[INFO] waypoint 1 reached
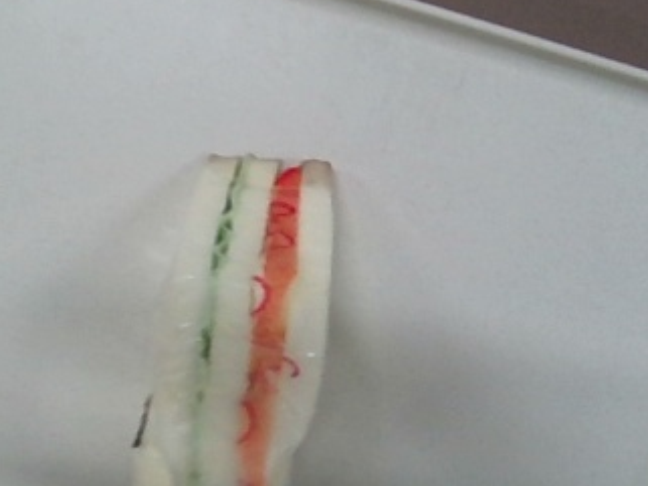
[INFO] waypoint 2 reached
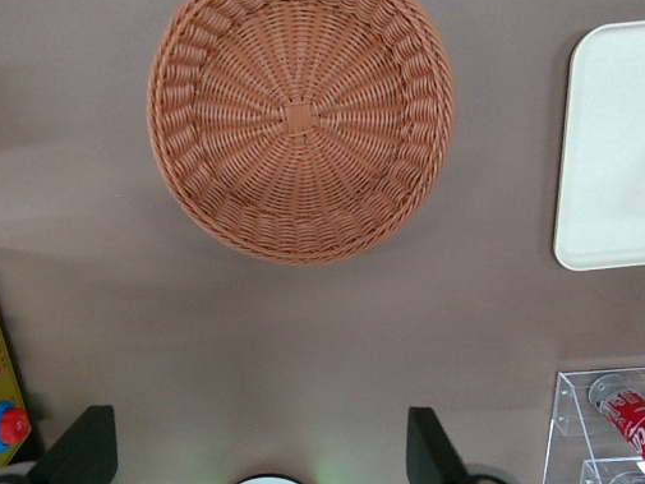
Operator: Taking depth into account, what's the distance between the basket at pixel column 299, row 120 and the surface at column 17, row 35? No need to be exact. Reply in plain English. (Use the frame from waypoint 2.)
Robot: ~30 centimetres
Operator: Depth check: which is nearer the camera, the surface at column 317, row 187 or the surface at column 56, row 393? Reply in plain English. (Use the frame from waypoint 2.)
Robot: The surface at column 317, row 187.
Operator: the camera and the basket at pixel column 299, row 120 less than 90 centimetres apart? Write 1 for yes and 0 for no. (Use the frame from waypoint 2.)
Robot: 1
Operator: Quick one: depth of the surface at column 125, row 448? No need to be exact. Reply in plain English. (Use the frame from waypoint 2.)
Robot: Roughly 66 centimetres.
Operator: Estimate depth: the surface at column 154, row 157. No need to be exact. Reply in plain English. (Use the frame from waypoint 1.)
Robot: Close to 29 centimetres.
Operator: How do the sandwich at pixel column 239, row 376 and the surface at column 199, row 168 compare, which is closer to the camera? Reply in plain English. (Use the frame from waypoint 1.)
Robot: Closer: the sandwich at pixel column 239, row 376
